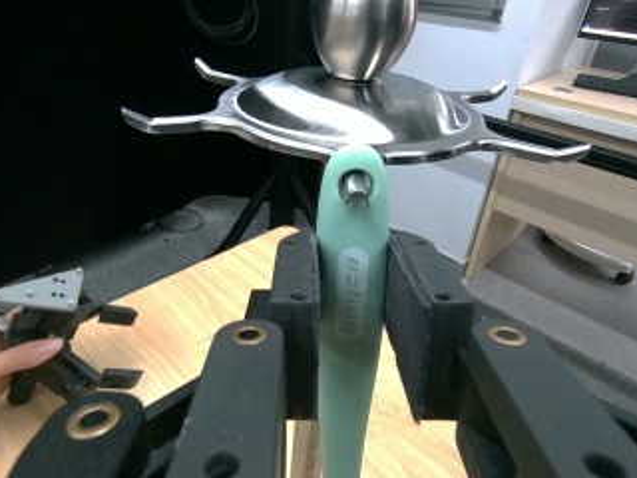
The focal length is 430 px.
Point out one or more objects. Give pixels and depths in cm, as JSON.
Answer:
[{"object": "hook", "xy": [355, 184], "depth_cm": 9.2}]

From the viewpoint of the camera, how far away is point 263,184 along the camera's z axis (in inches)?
68.11

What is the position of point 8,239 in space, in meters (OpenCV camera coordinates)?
(-1.071, 0.003, 1.475)

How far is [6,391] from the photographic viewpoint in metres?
0.484

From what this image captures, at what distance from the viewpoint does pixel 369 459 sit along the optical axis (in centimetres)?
44.7

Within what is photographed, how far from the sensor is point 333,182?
93mm

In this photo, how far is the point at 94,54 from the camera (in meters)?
1.424

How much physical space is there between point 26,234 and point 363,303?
1.754 meters

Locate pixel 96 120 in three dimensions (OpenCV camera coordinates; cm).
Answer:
(-79.0, -42.2, 152.3)

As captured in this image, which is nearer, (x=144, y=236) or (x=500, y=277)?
(x=500, y=277)

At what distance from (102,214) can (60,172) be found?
0.801 ft

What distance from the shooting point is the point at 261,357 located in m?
0.064

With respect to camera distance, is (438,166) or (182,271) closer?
(182,271)

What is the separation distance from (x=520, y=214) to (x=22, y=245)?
1752mm

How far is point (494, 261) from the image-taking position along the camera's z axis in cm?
185.1

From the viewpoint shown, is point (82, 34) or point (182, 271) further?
point (82, 34)

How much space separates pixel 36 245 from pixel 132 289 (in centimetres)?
36.9

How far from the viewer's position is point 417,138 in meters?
0.113
